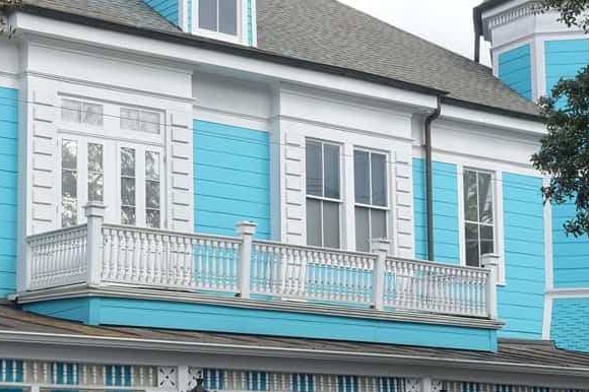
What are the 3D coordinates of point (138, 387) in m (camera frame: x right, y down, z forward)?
(-1.77, 2.17, 15.73)

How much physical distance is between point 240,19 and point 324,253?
4.51 meters

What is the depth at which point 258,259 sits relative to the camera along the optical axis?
63.9 ft

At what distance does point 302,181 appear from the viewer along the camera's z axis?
22315 mm

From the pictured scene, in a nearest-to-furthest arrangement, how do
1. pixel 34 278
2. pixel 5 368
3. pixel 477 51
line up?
pixel 5 368, pixel 34 278, pixel 477 51

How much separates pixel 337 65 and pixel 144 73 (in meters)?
3.68

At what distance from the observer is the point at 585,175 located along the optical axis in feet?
52.7

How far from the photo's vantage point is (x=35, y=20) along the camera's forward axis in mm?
19668

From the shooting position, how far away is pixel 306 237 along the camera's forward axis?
72.6 feet

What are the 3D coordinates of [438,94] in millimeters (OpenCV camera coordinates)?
(2474, -1735, 23946)

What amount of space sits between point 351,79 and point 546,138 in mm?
6774

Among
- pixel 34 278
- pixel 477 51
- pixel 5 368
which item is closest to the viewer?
pixel 5 368

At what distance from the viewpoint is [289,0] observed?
87.0 feet

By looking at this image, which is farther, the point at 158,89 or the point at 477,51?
the point at 477,51

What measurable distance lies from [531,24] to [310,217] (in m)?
7.64

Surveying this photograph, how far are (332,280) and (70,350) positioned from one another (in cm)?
589

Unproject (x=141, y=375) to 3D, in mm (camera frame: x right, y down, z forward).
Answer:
(-1741, 2042, 15777)

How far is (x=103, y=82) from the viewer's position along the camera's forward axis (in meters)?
20.4

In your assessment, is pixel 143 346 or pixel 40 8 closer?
pixel 143 346

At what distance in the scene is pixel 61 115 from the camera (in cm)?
2004

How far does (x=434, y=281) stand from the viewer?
69.9 feet

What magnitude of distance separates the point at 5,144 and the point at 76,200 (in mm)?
1263

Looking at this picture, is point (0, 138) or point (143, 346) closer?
point (143, 346)
